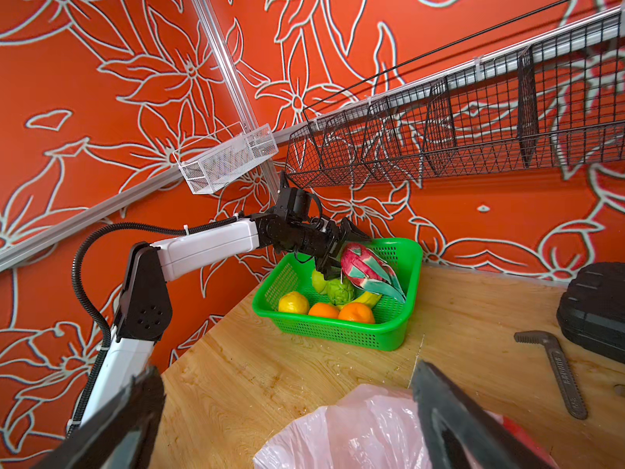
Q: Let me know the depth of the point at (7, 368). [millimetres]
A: 499
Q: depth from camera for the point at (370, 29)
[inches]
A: 20.5
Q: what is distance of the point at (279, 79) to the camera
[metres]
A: 0.716
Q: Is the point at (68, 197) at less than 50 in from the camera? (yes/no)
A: yes
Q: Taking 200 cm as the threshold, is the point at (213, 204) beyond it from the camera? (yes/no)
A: no
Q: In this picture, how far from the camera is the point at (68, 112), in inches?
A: 21.3
